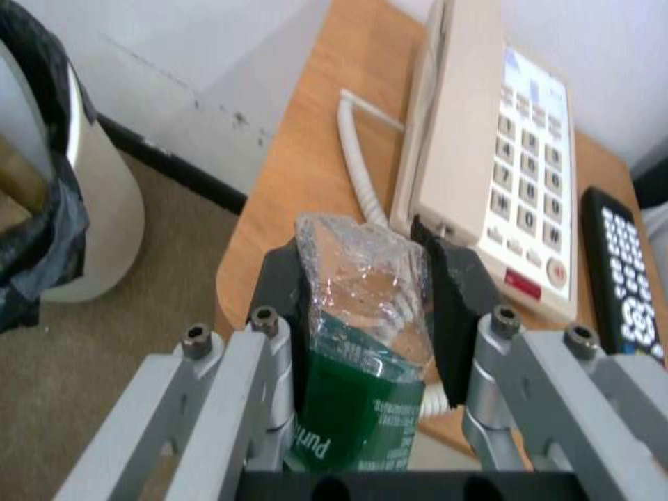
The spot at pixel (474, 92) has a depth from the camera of 25.4 cm.
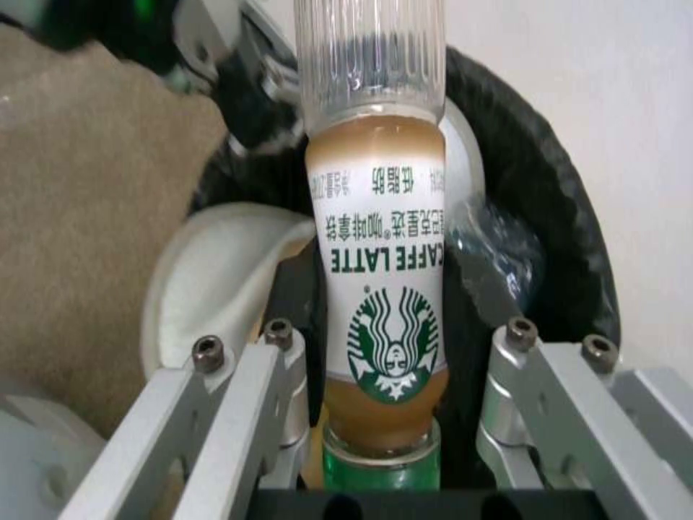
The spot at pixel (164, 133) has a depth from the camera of 62.9 cm.
